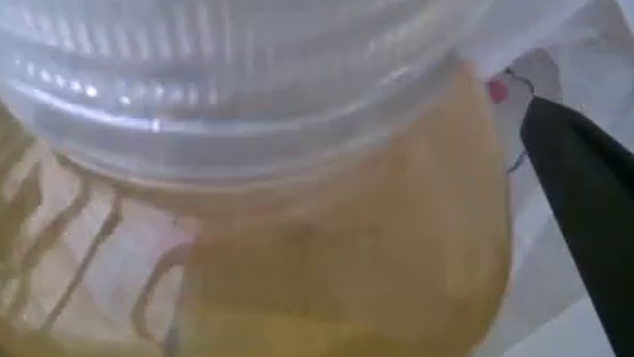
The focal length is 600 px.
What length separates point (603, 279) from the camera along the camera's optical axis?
10.0 cm

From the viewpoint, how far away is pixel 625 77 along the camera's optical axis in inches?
9.78

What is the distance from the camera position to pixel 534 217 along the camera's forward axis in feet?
0.723

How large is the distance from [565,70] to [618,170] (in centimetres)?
16.4

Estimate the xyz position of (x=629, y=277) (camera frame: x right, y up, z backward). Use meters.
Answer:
(0.045, -0.014, -0.094)

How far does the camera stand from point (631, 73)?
0.249 m

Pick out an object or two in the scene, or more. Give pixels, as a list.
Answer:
- bottle [243, 246]

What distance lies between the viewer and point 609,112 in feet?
0.792

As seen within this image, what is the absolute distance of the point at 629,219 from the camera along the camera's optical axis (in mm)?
93

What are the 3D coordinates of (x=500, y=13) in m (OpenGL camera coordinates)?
(0.071, 0.065, -0.243)

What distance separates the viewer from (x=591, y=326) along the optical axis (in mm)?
197

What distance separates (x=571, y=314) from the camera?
0.656 ft
